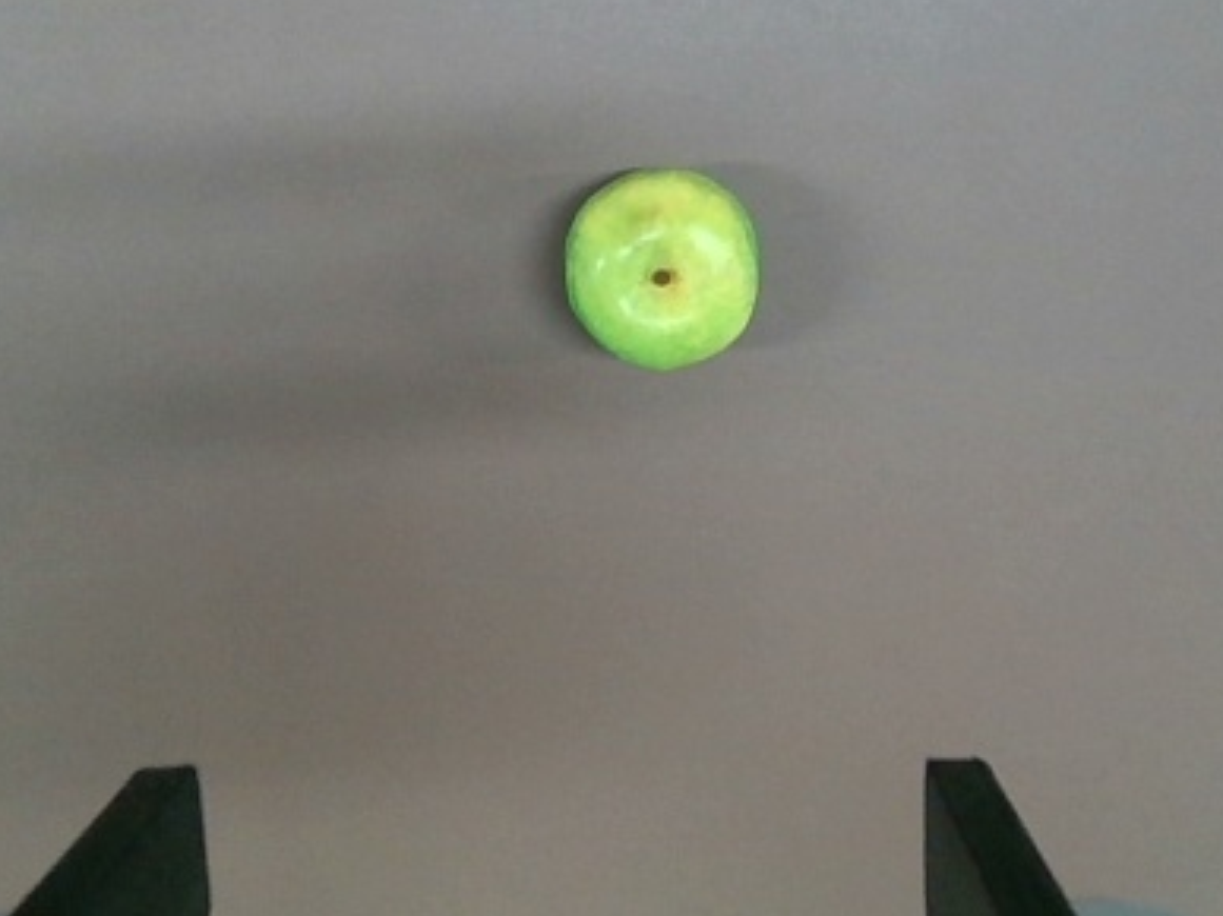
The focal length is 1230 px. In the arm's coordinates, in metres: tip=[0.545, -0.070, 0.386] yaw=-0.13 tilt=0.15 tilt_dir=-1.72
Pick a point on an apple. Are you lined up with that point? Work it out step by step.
Apple: pixel (662, 241)
Spot straight below the gripper: (611, 276)
Offset right in the picture ≈ 0.019 m
Offset up in the picture ≈ 0.014 m
Picture right, in the arm's axes = (cos(yaw), sin(yaw)) = (cos(-0.13), sin(-0.13)) = (0.992, -0.130)
Picture up, in the arm's axes = (-sin(yaw), cos(yaw)) = (0.130, 0.992)
Move = offset right · picture right + offset up · picture up = 0.019 · (0.992, -0.130) + 0.014 · (0.130, 0.992) = (0.021, 0.011) m
Goal = tip + move = (0.545, -0.070) + (0.021, 0.011) = (0.566, -0.059) m
Distance to move = √(0.021² + 0.011²) = 0.024 m
Lined up (within 0.02 m)? 0.024 ≥ 0.02, so no
